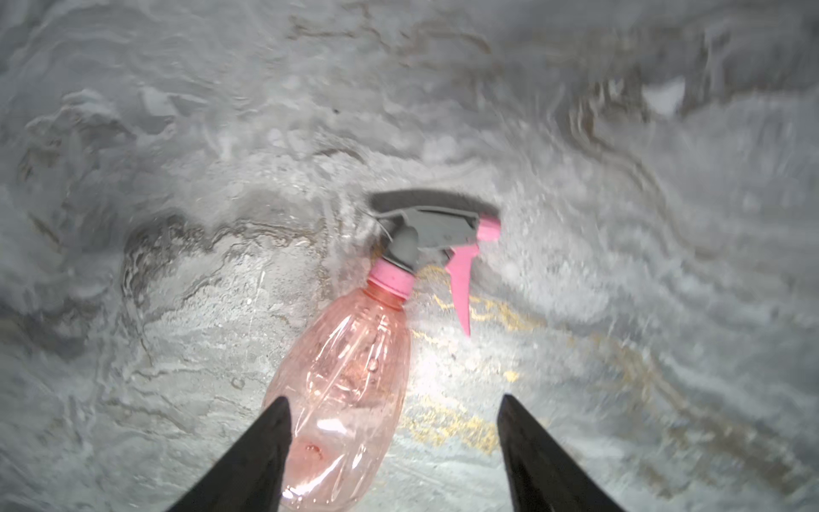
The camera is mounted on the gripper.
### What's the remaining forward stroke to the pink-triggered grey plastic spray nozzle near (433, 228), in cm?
12.0 cm.

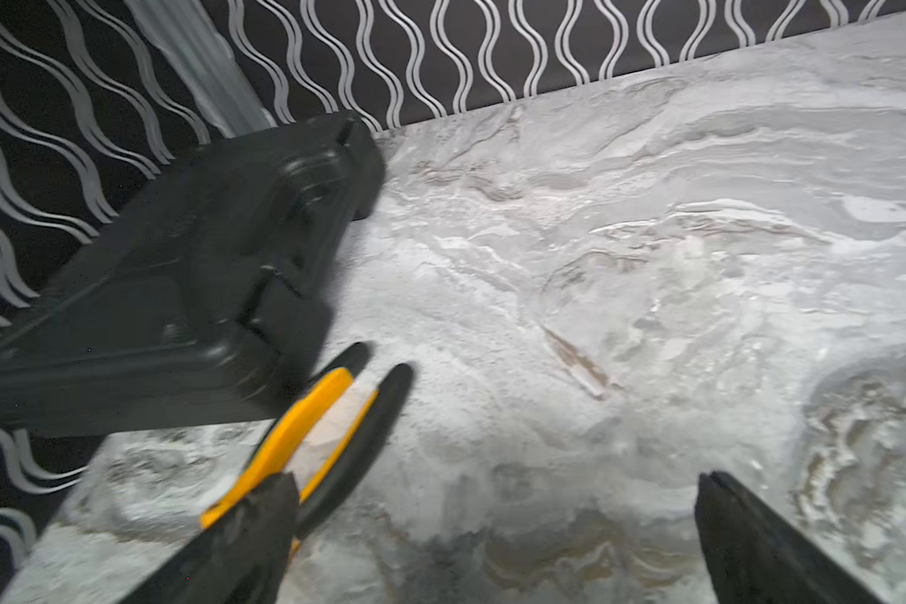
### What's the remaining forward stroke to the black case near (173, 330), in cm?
10.7 cm.

